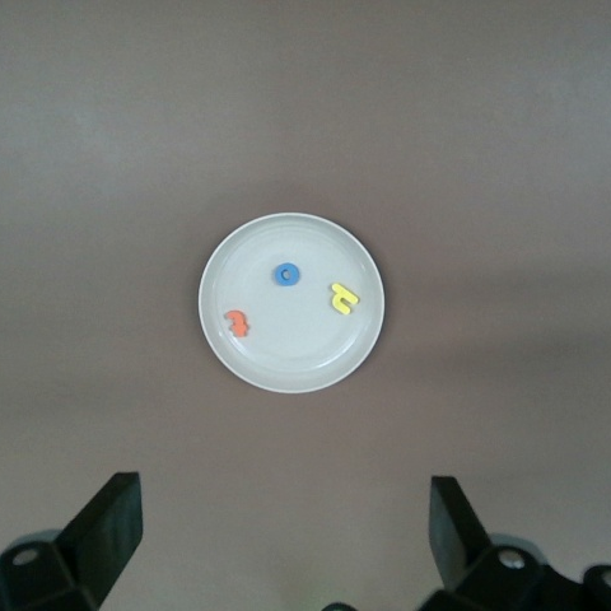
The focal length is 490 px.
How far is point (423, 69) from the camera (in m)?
0.495
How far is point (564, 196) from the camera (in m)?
0.524
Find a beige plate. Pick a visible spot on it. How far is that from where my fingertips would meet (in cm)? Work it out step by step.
Where the fingertips would meet: pixel (290, 486), depth ≈ 16.4 cm
Beige plate: pixel (294, 349), depth ≈ 56.2 cm
Ahead = object depth - fingertip depth = 56.2 - 16.4 = 39.8 cm
Right of the fingertips ≈ -2.1 cm
Down from the fingertips ≈ -1.2 cm
Straight-line distance = sqrt(ahead^2 + right^2 + down^2) = sqrt(39.8^2 + (-2.1)^2 + (-1.2)^2) = 39.9 cm
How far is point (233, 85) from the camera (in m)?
0.500
